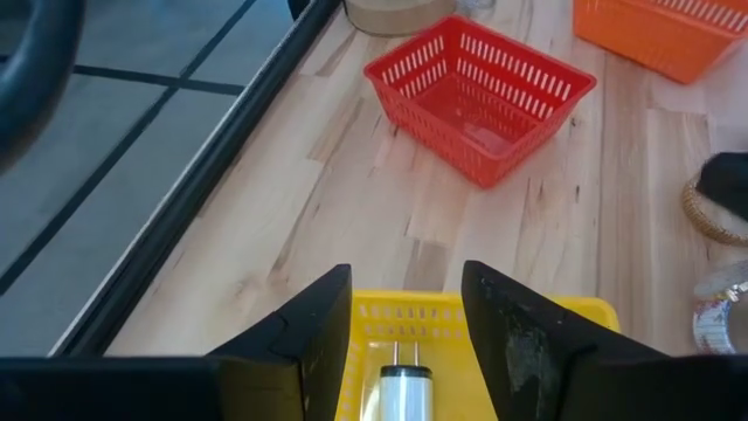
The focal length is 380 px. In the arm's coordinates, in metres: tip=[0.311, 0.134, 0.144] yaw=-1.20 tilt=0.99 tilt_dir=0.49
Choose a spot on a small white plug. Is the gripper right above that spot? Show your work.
Small white plug: at (402, 392)
Going straight down, the gripper lands at: (436, 384)
Gap right in the picture ≈ -0.017 m
Gap up in the picture ≈ -0.006 m
Picture right, in the arm's axes = (cos(yaw), sin(yaw)) = (cos(-1.20), sin(-1.20)) = (0.362, -0.932)
Picture up, in the arm's axes = (-sin(yaw), cos(yaw)) = (0.932, 0.362)
Move = gap right * picture right + gap up * picture up = -0.017 * (0.362, -0.932) + (-0.006) * (0.932, 0.362) = (-0.012, 0.014) m
Goal = tip + move = (0.311, 0.134) + (-0.012, 0.014) = (0.299, 0.148) m
Length of the move = sqrt((-0.012)^2 + 0.014^2) = 0.018 m
Lined up (within 0.02 m)? 0.018 < 0.02, so yes
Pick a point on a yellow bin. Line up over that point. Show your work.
Yellow bin: at (450, 350)
Going straight down, the gripper lands at: (436, 384)
Gap right in the picture ≈ 0.010 m
Gap up in the picture ≈ 0.024 m
Picture right, in the arm's axes = (cos(yaw), sin(yaw)) = (cos(-1.20), sin(-1.20)) = (0.362, -0.932)
Picture up, in the arm's axes = (-sin(yaw), cos(yaw)) = (0.932, 0.362)
Move = gap right * picture right + gap up * picture up = 0.010 * (0.362, -0.932) + 0.024 * (0.932, 0.362) = (0.026, -0.001) m
Goal = tip + move = (0.311, 0.134) + (0.026, -0.001) = (0.337, 0.133) m
Length of the move = sqrt(0.026^2 + (-0.001)^2) = 0.026 m
Lined up to begin with (within 0.02 m)? 0.026 >= 0.02, so no
